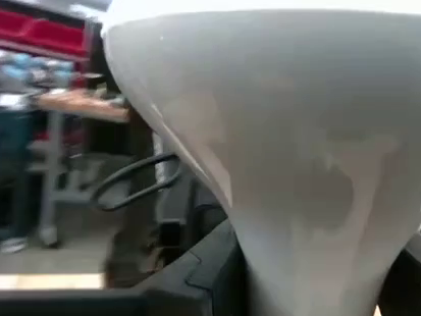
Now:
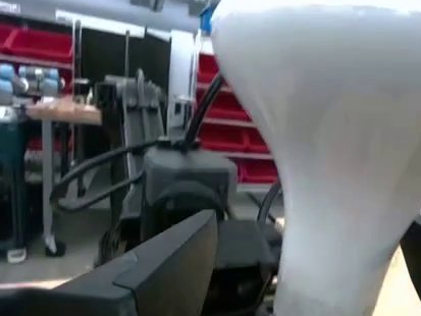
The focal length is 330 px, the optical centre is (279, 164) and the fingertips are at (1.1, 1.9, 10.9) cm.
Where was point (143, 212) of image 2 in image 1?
[186, 218]
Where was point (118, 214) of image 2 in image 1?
[150, 217]
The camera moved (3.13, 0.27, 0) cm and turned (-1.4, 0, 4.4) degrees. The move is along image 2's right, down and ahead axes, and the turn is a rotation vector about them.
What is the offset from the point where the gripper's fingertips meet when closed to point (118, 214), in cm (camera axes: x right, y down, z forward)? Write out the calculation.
Match in image 1: (150, 217)
Lens distortion: small
With the camera's turn undone = (150, 217) rotated by (1.4, 0, -4.4) degrees = (155, 218)
Parallax in x = 155 - 118 = 37 px
Pixels from centre = 155 - 279 = -124 px
Depth = (focal length × move right - pixels from centre × move ahead) / parallax = (330 × 3.13 - (-124) × 0) / 37 = (1032.9 - 0) / 37 = 1032.9 / 37 = 27.9 cm
Right of the camera = (x - centre x) × depth / focal length = (118 - 279) × 27.9 / 330 = -13.6 cm
Down from the camera = (y - centre y) × depth / focal length = (214 - 164) × 27.9 / 330 = 4.2 cm
From the fingertips = (right, down, depth) - fingertips = (-13.6, 4.2, 27.9) - (1.1, 1.9, 10.9) = (-14.7, 2.3, 17.0) cm
Would closing now pinch that exact spot? no
